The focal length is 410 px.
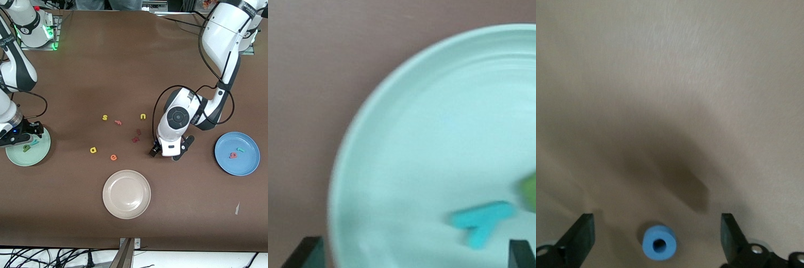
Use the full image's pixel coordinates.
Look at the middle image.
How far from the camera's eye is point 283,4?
0.787 feet

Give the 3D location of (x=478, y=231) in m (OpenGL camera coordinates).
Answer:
(0.044, -0.055, -0.232)

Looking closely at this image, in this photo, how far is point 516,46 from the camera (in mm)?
211

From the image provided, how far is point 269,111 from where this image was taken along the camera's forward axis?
0.247m

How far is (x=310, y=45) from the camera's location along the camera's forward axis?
241mm

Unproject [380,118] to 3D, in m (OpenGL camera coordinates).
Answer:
(-0.011, 0.008, -0.220)

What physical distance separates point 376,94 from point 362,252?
88mm

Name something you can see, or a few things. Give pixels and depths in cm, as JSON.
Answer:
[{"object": "green plate", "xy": [422, 94], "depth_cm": 22.3}]

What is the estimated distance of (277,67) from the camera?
0.244 m

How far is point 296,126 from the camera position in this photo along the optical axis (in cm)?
24.6

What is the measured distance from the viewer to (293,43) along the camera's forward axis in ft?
0.792

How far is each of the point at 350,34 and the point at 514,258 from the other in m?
0.156

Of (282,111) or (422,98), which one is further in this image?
(282,111)

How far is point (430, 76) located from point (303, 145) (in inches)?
3.36

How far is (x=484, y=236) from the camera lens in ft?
0.762

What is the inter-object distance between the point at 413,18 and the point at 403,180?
9.2cm
